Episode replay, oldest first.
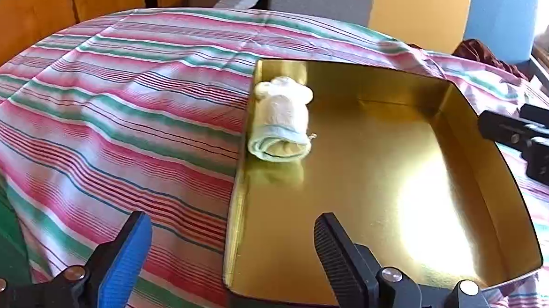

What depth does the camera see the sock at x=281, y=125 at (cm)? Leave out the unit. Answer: 25.4
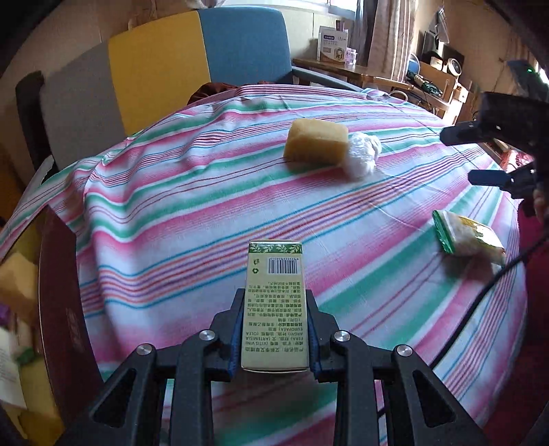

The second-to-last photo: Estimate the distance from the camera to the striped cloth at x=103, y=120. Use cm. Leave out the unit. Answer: 32.1
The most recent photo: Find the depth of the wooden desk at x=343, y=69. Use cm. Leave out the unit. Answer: 66.2
